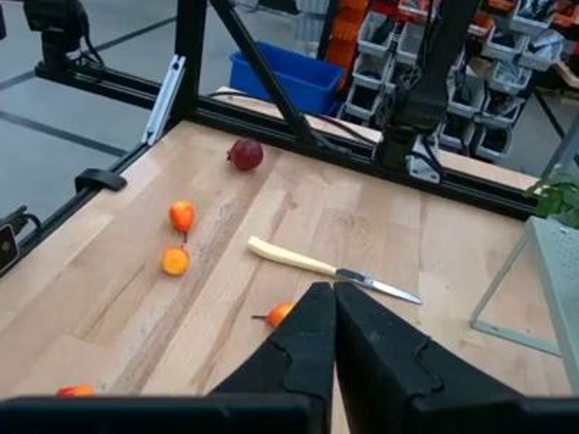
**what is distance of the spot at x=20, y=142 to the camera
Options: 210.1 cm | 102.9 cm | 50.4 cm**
210.1 cm

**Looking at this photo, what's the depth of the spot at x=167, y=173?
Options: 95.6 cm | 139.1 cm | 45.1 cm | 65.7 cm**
65.7 cm

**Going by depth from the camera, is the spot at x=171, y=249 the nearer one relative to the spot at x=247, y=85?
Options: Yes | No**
Yes

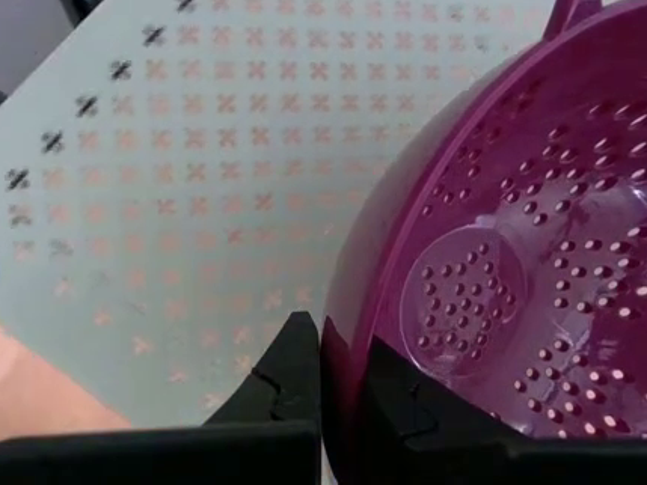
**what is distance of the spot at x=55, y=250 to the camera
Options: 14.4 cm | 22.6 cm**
14.4 cm

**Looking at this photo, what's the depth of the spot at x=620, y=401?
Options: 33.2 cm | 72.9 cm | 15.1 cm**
15.1 cm

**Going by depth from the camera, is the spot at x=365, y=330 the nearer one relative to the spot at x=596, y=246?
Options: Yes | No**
Yes

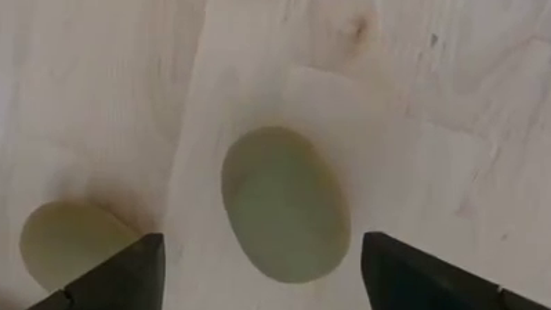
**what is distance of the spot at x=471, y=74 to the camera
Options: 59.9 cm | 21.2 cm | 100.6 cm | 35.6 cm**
21.2 cm

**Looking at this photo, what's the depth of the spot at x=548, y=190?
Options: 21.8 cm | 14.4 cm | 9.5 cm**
21.8 cm

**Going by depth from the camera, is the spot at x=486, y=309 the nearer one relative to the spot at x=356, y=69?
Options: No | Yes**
Yes

